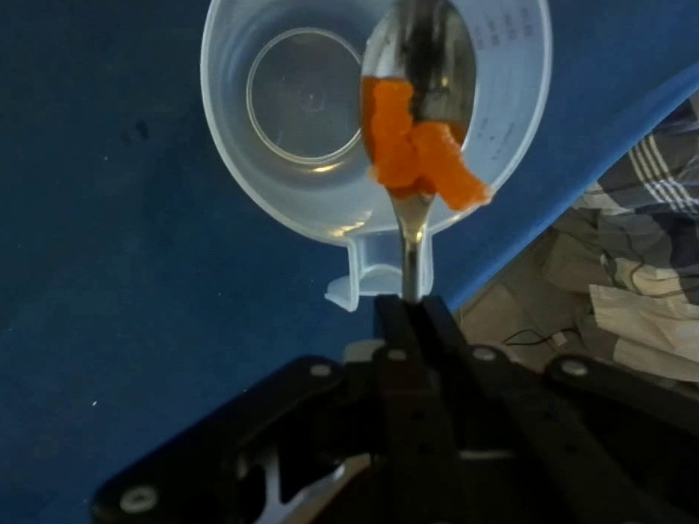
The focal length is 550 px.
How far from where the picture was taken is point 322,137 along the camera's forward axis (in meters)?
0.315

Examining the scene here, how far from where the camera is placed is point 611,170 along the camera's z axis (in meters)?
0.811

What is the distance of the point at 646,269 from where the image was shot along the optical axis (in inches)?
37.67

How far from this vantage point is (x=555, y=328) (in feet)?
5.247

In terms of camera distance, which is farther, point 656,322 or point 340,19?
point 656,322

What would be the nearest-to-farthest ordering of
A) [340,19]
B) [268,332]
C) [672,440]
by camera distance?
1. [672,440]
2. [340,19]
3. [268,332]

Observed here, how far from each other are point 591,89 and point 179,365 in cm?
31.5

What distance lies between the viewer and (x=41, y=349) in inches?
11.49

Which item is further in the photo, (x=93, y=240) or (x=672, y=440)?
(x=93, y=240)

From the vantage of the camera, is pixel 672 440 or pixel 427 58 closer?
pixel 672 440

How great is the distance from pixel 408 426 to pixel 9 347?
273mm

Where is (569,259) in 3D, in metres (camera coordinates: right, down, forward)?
(0.557, -0.006, 1.439)

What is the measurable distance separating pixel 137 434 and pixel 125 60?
21.3 cm

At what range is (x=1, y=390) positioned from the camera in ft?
0.952

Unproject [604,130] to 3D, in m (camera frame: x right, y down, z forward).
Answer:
(0.170, -0.088, 0.380)

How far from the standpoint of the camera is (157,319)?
0.309 m

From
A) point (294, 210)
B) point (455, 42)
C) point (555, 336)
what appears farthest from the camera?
point (555, 336)

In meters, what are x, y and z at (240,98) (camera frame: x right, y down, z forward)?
(-0.059, -0.088, 0.292)

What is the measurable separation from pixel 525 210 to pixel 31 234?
302mm

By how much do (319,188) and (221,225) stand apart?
0.060m

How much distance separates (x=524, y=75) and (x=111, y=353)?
0.835 ft

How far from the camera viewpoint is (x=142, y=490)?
0.083 metres

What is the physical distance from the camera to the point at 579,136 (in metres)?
0.376
